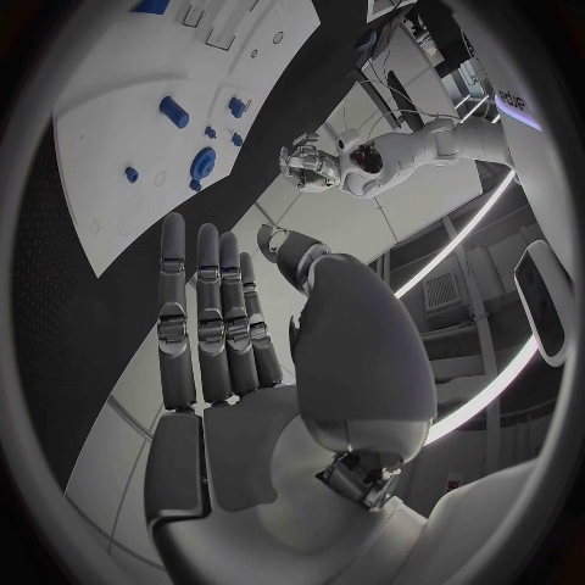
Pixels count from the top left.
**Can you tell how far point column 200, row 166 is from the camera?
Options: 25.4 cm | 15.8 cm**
25.4 cm

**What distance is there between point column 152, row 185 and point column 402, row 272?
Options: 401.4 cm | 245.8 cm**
401.4 cm

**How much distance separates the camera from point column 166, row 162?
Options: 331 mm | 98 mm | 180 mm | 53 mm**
180 mm

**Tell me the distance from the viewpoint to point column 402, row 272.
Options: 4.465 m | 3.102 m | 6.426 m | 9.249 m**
3.102 m

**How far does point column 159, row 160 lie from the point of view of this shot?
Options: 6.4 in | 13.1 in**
6.4 in

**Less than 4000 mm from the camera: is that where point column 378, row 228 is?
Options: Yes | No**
Yes

